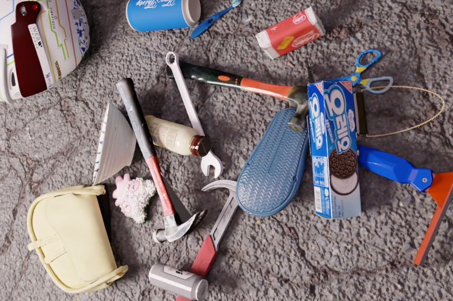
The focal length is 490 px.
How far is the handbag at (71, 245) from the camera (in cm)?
100.3
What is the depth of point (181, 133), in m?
0.931
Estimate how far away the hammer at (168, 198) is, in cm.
93.5
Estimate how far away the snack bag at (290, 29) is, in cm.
89.9
